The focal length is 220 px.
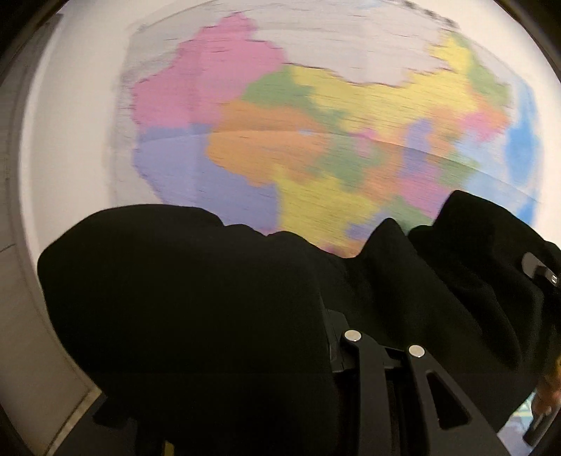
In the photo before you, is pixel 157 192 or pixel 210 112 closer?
pixel 210 112

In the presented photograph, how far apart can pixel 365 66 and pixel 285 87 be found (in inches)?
4.62

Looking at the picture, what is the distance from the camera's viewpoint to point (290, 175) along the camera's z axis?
276mm

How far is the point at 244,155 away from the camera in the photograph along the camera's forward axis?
274mm

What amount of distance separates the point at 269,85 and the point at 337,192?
0.176 m

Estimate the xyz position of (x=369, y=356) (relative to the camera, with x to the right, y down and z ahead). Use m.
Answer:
(0.037, 0.050, 0.077)

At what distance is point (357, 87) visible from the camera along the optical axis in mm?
216

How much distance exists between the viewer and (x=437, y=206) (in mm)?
253

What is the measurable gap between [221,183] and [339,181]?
0.542 ft

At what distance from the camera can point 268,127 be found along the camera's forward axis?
0.255m

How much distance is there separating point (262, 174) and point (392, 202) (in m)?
0.184

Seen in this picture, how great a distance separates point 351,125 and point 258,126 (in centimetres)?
12.3

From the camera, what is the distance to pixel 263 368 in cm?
7.5

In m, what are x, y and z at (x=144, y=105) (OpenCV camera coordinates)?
(-0.242, -0.236, 0.259)

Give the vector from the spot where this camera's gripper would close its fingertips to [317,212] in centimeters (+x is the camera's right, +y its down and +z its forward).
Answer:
(4.7, -7.3, 15.8)

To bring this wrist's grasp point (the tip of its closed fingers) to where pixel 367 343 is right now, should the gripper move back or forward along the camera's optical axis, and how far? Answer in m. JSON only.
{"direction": "back", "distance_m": 0.045}

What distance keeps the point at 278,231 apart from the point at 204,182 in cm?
13.4

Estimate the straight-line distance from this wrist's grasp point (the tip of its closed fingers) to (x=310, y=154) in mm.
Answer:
199

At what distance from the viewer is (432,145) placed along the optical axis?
0.224 metres

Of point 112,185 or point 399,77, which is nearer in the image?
point 399,77

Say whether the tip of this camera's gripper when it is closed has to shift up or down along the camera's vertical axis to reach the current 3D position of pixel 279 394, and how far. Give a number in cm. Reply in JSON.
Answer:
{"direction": "down", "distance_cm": 2.4}

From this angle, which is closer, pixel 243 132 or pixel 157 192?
pixel 243 132

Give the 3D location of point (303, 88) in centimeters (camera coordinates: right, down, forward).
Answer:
(2.7, -19.8, 22.9)

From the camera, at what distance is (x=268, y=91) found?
0.774 feet

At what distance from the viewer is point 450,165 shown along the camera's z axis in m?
0.227
